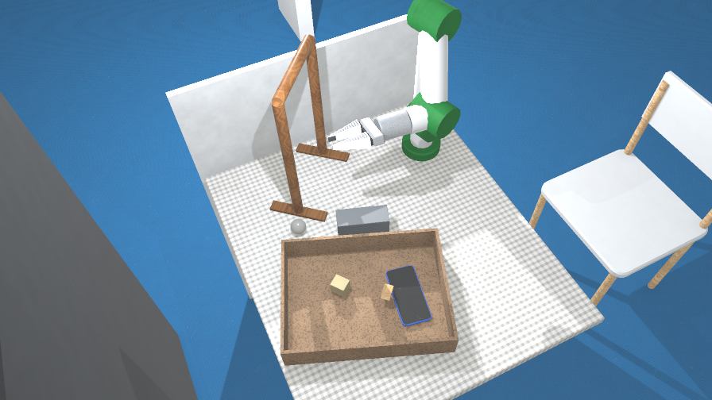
What distance separates pixel column 399, row 305 from the camera? A rough figure will do.
about 1.4 m
Checking: how far is pixel column 48, row 244 from my camera right now? A rough figure will do.
about 1.1 m
If you stretched a string from the ball at pixel column 298, row 226 straight to the block at pixel column 340, row 285, how long would it be? A rough figure will do.
about 0.2 m
what is distance between pixel column 399, row 305 and pixel column 48, row 244
A rough figure will do.
about 0.8 m
